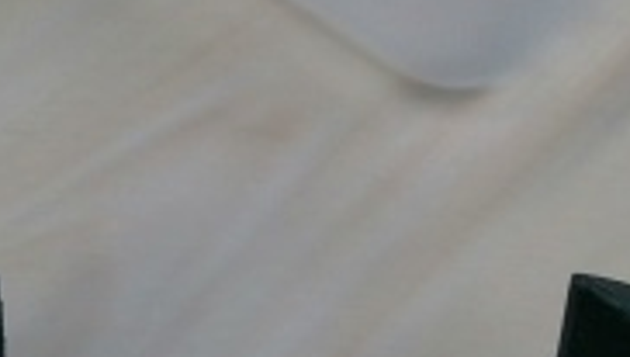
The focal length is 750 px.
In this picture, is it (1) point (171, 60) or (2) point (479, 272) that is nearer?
(2) point (479, 272)

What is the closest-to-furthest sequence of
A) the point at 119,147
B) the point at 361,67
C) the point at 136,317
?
the point at 136,317 → the point at 119,147 → the point at 361,67

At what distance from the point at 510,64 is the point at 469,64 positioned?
0.73 inches

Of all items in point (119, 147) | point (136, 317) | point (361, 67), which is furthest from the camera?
point (361, 67)

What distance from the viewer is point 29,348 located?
0.488 feet

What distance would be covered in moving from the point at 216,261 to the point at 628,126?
108 mm

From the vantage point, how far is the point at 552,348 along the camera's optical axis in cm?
16.3

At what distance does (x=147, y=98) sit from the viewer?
189 mm

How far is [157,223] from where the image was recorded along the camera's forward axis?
170mm

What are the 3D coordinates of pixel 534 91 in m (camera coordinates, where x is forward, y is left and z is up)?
(0.203, -0.054, 0.021)

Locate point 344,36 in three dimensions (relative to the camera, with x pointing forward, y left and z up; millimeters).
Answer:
(203, -7, 36)

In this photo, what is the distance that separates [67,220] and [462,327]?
91mm

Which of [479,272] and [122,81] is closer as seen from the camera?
[479,272]

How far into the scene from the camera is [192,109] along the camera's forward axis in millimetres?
189

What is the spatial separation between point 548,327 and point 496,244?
0.022 meters

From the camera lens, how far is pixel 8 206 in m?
0.168

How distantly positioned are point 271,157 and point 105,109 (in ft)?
0.143

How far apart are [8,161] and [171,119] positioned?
0.041 metres

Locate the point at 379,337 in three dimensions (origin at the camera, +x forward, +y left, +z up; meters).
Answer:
(0.159, -0.013, -0.034)

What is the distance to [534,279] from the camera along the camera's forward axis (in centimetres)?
17.2

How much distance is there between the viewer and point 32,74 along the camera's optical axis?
19.0 centimetres

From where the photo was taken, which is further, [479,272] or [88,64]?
[88,64]

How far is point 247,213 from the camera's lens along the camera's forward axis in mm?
173
